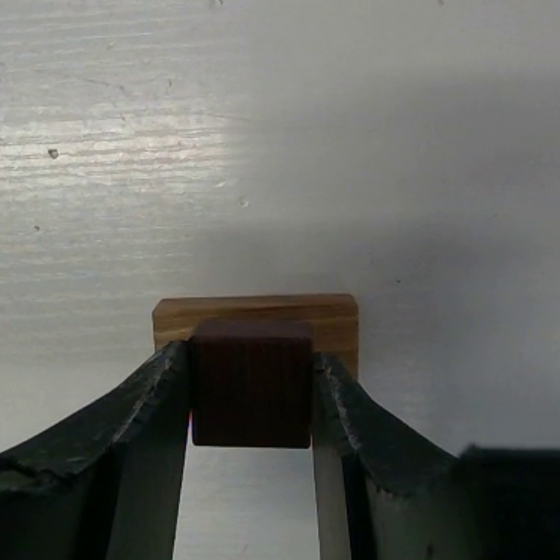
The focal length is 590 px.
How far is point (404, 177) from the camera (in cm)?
17.7
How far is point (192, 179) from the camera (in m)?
0.18
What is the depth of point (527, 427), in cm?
19.5
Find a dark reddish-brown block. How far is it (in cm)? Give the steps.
Location: (249, 365)
Opposite edges: (248, 446), (251, 320)
Apparent size = sqrt((251 - 248)^2 + (446 - 320)^2) = 126 px
Actual size: about 3.2 cm
Depth = focal length * actual size / apparent size = 590 * 3.2 / 126 = 15.0 cm
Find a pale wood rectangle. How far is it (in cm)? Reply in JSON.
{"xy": [329, 313], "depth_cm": 17.2}
